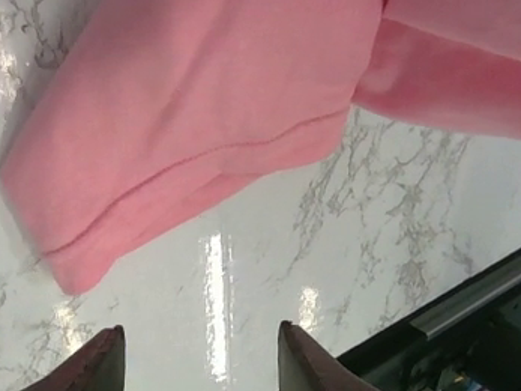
From this vantage point, how far off is the pink cloth at (171,63)? A rough figure will do. Answer in a sentence.
The distance from the camera to the pink cloth at (171,63) is 21 cm.

My fingers vs the pink cloth at (171,63): how far apart, left to right? A rough figure will do. Answer in a sentence.
To line the gripper up with the pink cloth at (171,63), it needs to move 1 cm to the left.

